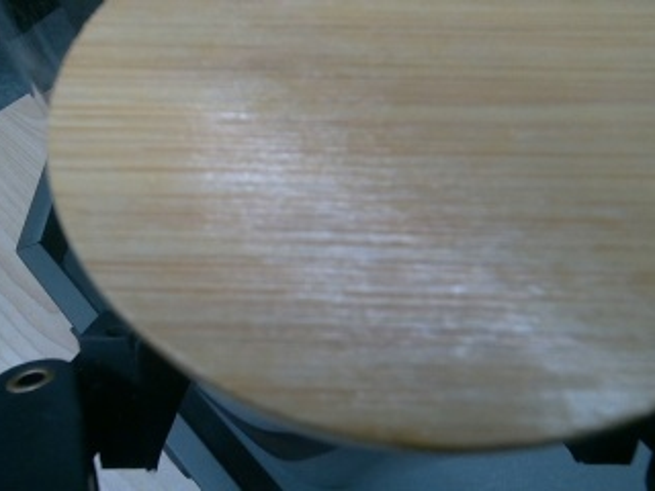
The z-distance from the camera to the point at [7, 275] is 32.7 cm.
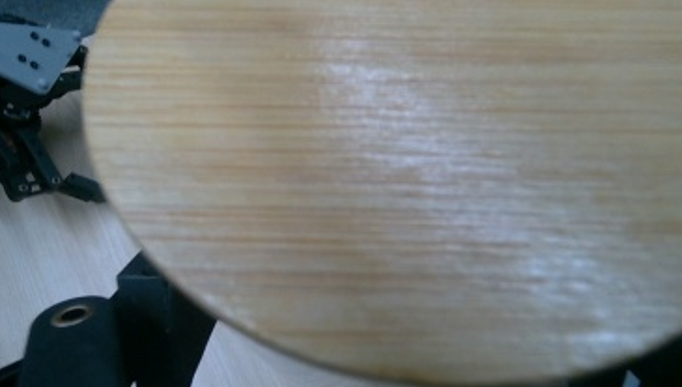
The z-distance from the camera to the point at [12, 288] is 30.1 cm.
